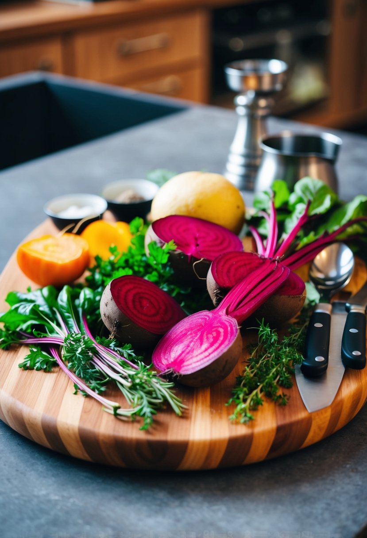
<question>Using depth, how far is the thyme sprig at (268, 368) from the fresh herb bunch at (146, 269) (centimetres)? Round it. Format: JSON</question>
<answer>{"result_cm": 18}</answer>
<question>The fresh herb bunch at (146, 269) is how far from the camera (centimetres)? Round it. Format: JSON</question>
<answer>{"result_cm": 85}</answer>
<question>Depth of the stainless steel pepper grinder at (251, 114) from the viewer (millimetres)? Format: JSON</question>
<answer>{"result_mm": 1178}</answer>
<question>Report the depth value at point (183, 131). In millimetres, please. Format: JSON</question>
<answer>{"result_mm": 1393}</answer>
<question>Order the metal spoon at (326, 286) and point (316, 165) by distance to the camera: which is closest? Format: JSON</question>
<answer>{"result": "metal spoon at (326, 286)"}</answer>
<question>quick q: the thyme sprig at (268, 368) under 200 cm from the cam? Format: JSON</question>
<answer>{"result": true}</answer>
